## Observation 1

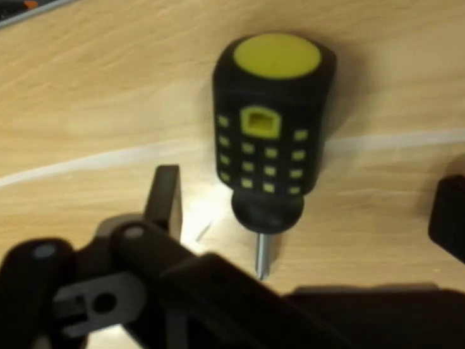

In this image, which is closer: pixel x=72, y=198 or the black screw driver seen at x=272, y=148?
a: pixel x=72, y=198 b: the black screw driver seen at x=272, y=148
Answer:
b
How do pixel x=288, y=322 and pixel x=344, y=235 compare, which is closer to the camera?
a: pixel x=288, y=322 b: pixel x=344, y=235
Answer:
a
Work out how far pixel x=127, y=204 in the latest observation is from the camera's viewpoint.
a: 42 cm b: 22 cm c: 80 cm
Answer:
b
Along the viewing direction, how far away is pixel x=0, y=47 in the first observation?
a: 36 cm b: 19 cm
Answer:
b
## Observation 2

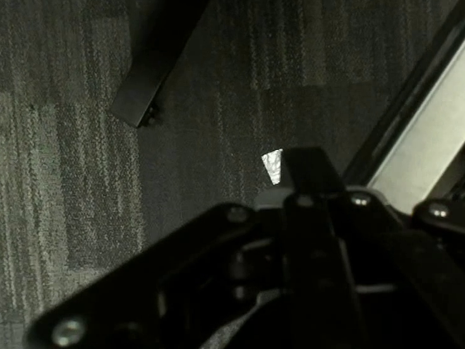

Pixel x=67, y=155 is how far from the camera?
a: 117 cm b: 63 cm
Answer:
a
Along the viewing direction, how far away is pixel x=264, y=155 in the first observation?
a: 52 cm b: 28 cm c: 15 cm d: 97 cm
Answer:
c
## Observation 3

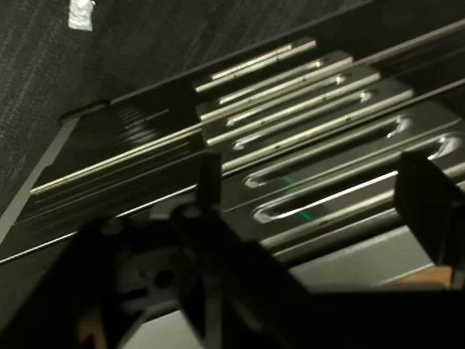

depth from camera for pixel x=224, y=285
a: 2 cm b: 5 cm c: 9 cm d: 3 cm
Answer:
c
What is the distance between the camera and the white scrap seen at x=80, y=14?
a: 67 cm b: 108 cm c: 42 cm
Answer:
b
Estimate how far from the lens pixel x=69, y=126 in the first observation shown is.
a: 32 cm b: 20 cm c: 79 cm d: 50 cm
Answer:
b
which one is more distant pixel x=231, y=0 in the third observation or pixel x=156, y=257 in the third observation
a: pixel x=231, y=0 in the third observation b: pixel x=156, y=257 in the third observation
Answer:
a
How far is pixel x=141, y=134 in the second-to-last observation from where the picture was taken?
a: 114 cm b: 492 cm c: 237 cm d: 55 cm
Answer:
a
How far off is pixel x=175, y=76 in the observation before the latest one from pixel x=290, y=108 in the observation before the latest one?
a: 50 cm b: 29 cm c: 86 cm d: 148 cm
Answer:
b
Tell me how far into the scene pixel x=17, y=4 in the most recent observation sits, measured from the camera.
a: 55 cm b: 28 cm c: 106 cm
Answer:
c
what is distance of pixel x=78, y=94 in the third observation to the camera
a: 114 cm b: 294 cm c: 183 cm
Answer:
a
